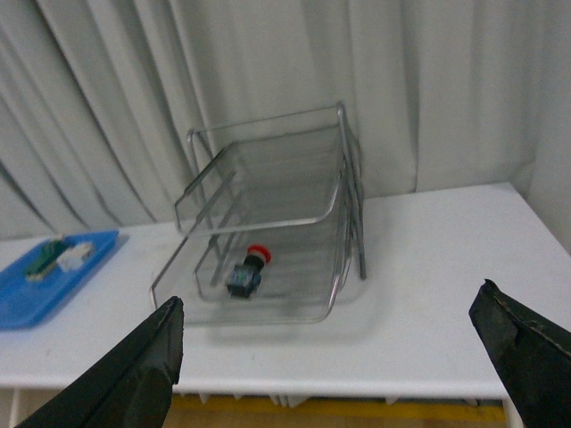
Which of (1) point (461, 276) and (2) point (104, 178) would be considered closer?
(1) point (461, 276)

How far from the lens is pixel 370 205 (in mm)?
781

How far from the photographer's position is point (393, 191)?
78.8 centimetres

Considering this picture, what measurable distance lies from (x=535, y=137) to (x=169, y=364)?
2.572ft

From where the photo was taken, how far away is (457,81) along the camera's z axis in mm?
629

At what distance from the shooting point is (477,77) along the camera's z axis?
62.6cm

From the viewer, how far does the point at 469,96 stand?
64.4 cm

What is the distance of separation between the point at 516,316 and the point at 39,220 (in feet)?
3.94

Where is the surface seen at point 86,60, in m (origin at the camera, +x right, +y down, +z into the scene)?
(-0.393, -0.311, 0.691)

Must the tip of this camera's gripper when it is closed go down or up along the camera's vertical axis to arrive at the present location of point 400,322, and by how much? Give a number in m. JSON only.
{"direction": "down", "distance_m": 0.125}

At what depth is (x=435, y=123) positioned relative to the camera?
67.7cm

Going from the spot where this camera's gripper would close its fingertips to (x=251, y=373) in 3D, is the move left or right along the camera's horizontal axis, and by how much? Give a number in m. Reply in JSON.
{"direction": "left", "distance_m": 0.056}

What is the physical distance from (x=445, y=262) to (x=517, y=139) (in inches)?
12.08

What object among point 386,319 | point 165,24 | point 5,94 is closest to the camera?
point 386,319

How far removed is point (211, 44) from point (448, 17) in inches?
16.31

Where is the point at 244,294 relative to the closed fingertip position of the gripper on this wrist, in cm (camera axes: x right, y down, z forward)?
(-6.4, 7.9, 37.3)

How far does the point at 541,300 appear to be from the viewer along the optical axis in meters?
0.48

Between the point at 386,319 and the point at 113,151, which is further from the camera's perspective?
the point at 113,151

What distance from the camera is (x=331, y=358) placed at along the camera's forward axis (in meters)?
0.48

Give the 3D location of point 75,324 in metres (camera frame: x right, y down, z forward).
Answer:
(-0.400, 0.201, 0.667)

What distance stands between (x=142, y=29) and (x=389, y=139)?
1.718ft

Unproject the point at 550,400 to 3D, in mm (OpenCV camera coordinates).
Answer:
(56, 39, 75)

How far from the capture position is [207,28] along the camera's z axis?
2.121 feet

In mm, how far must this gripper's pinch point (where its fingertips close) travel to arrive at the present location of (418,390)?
392

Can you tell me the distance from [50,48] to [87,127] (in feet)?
0.55

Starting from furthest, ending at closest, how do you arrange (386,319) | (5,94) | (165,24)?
(5,94), (165,24), (386,319)

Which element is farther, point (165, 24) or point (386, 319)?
point (165, 24)
